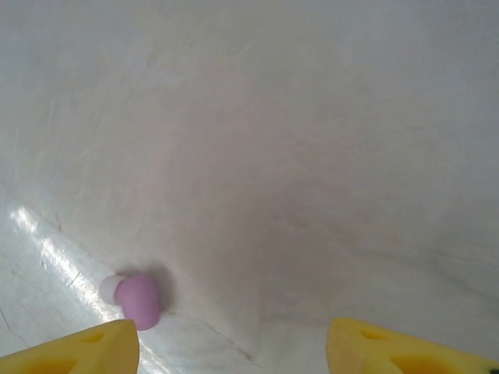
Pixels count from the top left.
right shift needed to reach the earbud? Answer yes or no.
no

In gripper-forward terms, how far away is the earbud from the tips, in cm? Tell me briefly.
3.9 cm along the approach axis.

